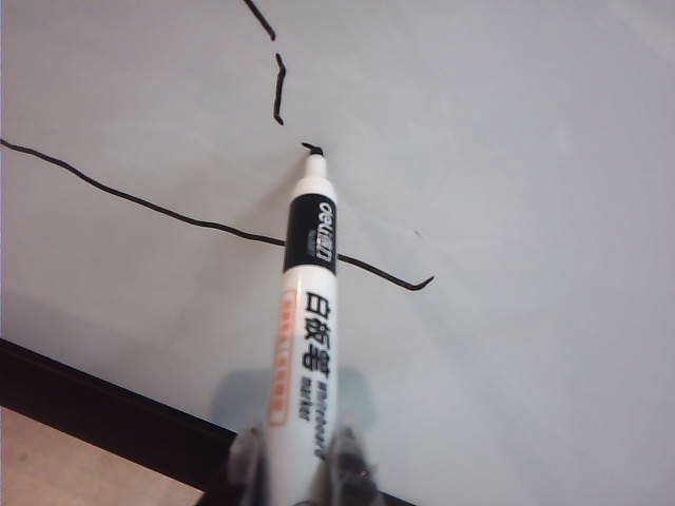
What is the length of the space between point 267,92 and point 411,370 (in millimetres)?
133

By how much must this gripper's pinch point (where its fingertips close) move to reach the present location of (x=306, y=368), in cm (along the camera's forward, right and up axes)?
(0.5, 0.1, 1.2)

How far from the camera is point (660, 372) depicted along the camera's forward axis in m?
0.177

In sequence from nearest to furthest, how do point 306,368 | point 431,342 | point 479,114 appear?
point 306,368 → point 479,114 → point 431,342

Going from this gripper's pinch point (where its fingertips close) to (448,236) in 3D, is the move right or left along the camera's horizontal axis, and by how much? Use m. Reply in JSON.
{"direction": "right", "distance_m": 0.047}

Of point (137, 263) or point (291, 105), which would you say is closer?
point (291, 105)

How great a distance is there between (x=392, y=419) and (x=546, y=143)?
15.3 centimetres

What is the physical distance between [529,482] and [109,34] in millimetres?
263

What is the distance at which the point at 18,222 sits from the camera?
0.244m

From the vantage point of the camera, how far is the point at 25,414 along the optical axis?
289 mm

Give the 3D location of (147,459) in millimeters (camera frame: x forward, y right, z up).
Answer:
(278, -113, -120)

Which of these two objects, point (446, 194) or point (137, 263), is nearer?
point (446, 194)

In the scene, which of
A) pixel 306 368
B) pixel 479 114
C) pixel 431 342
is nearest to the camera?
pixel 306 368

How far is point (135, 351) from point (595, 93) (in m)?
0.257

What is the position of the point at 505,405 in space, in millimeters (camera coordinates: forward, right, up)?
(210, 71, -67)

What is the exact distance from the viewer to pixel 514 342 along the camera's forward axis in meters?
0.189

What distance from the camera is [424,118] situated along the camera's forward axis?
15.2 cm

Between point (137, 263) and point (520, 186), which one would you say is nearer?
point (520, 186)

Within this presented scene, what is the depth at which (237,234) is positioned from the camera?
0.204 m

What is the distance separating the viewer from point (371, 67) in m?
0.148

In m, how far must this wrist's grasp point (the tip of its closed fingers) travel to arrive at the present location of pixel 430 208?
0.098

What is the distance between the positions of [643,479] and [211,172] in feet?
0.739

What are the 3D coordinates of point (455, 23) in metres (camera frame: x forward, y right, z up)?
(0.135, 0.031, 0.064)

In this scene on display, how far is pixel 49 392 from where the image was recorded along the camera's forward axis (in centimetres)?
29.7

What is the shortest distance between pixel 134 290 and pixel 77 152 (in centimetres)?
7.4

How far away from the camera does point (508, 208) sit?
6.29 inches

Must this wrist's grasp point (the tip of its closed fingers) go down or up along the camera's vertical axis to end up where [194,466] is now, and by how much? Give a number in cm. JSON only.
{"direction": "down", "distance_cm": 8.7}
